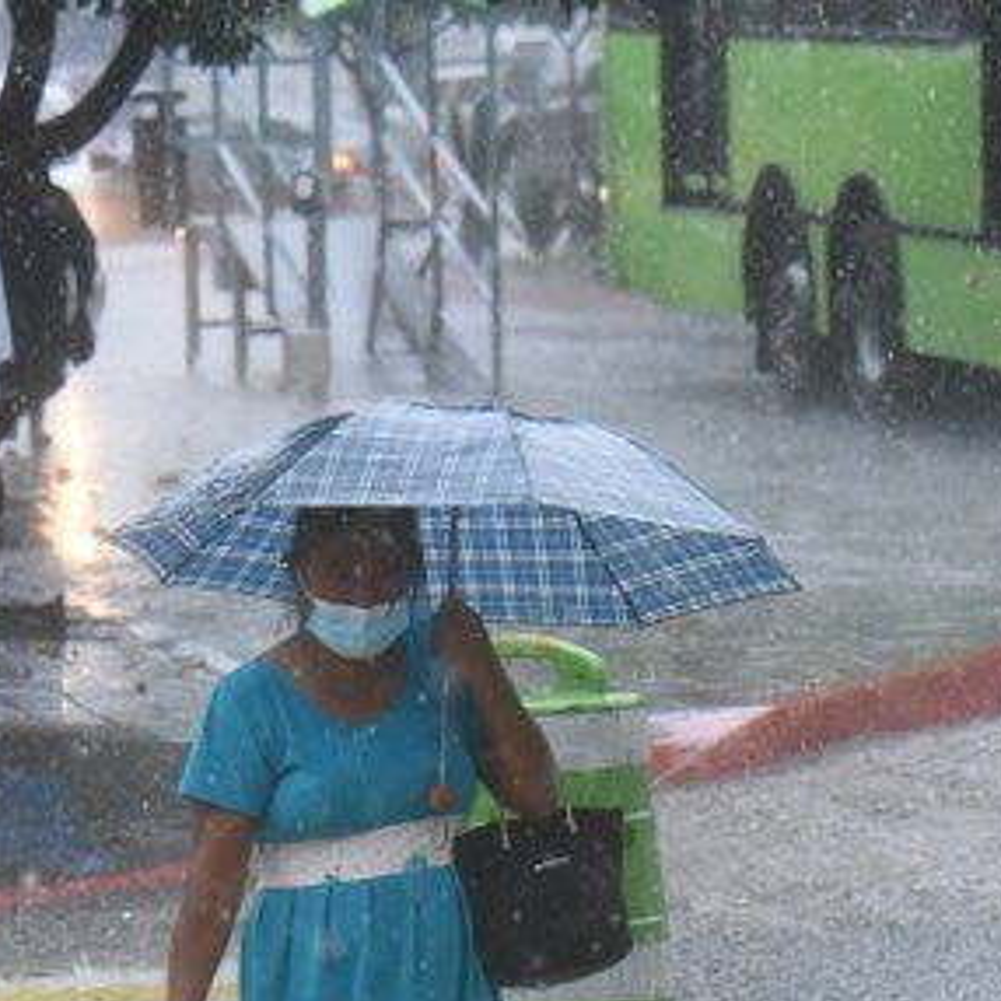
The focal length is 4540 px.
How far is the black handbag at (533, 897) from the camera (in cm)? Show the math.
Edge pixels: (564, 808), (563, 985)
Actual size ≈ 23.1 cm
Size in the image = √((564 - 563)² + (985 - 808)²) = 177 px
Depth = focal length · actual size / size in the image = 4540 · 23.1 / 177 = 592.5 cm
